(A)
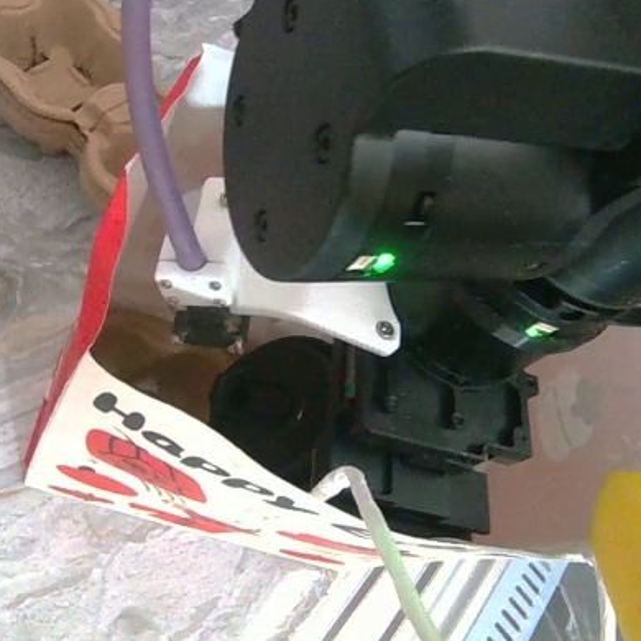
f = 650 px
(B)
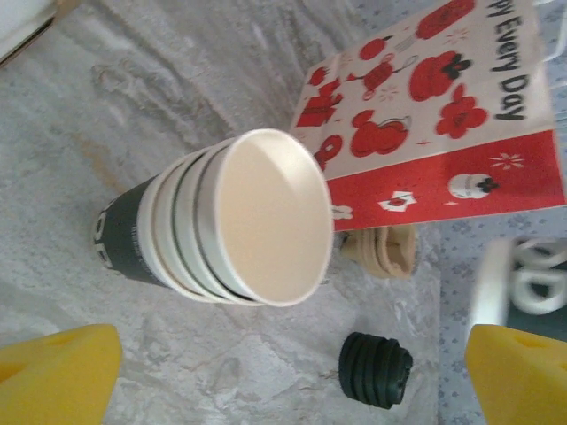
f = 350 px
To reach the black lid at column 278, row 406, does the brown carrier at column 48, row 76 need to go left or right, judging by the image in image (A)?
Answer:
right
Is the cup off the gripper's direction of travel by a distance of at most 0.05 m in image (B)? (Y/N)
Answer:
Y
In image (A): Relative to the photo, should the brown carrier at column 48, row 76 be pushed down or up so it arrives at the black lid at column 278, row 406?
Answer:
down
